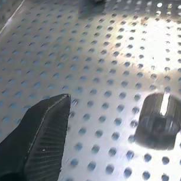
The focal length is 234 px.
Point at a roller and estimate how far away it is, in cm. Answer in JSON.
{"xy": [161, 119], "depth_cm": 18.5}
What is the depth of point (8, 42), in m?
0.278
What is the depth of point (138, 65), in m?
0.256
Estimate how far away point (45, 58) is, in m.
0.259
